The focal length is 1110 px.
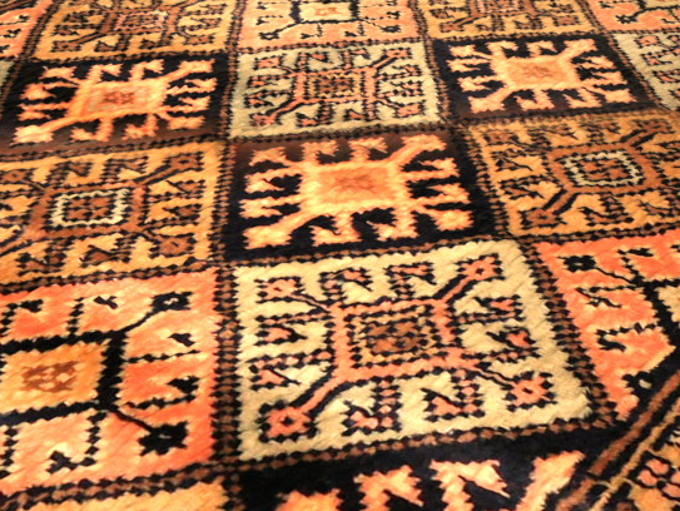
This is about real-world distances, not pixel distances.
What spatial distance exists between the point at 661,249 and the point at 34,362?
5.04 ft

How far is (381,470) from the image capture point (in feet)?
6.58

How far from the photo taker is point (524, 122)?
3412 millimetres

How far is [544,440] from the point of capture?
2119mm

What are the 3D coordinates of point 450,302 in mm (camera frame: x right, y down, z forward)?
(244, 105, 2506)

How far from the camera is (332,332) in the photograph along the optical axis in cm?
236

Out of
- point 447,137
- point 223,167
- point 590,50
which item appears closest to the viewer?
point 223,167

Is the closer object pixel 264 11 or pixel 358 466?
pixel 358 466

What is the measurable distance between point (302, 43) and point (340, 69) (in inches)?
10.2

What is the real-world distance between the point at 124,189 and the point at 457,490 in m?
1.29

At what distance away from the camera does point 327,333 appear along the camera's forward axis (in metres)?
2.36

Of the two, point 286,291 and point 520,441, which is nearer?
point 520,441

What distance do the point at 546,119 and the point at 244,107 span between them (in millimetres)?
916

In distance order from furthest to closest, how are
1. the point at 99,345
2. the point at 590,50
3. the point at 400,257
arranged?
the point at 590,50, the point at 400,257, the point at 99,345

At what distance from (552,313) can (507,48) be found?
1.71 meters

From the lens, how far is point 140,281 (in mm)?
2479

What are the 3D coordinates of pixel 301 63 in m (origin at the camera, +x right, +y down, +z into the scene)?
(-0.13, -0.64, 3.70)

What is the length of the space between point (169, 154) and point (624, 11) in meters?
2.17

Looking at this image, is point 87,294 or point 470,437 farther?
point 87,294

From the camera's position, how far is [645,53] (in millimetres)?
3999

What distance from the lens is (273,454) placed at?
2017 mm

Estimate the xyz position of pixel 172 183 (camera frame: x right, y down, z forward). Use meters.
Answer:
(-0.44, -0.19, 2.90)

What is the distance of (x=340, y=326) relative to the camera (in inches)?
94.1
